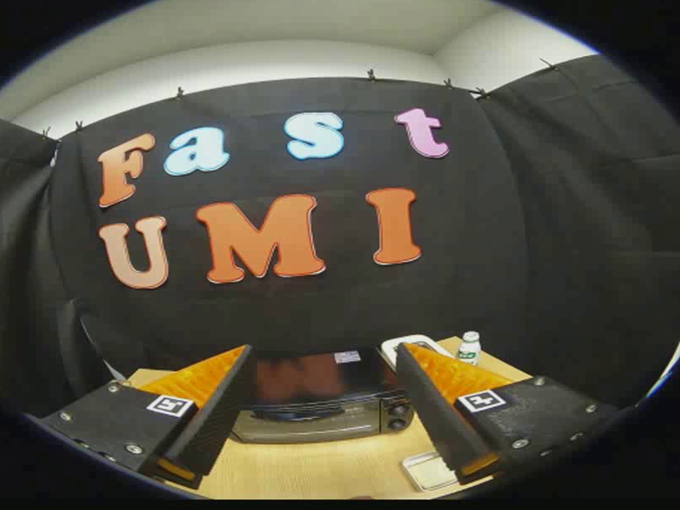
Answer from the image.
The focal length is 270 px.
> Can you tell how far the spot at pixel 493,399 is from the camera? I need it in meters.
0.071 m
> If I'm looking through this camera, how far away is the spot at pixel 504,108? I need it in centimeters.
83.7 cm
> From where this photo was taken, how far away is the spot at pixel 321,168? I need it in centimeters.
81.7 cm
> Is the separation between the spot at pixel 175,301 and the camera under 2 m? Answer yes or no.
yes
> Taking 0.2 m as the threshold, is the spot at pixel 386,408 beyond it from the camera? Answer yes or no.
yes
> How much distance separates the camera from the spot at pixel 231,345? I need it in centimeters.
81.2 cm
